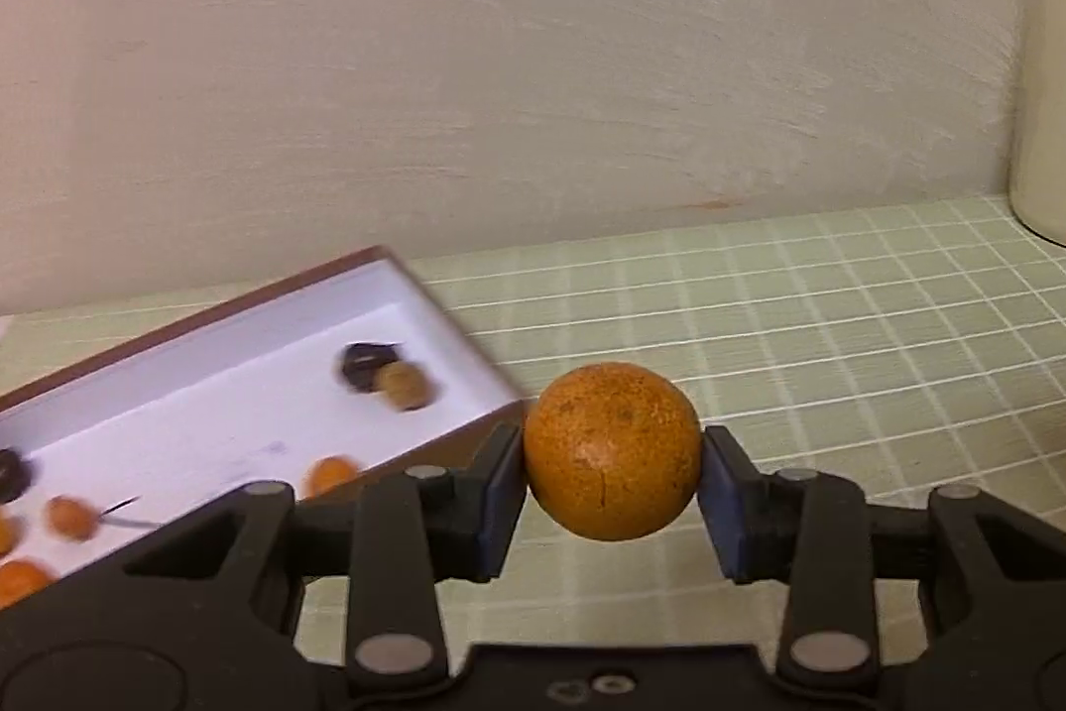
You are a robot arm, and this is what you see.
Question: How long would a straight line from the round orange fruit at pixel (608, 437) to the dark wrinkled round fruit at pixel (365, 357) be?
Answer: Estimated: 294 millimeters.

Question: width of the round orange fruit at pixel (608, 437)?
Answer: Something like 34 millimeters.

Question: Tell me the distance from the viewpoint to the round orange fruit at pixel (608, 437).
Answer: It's 137 millimeters away.

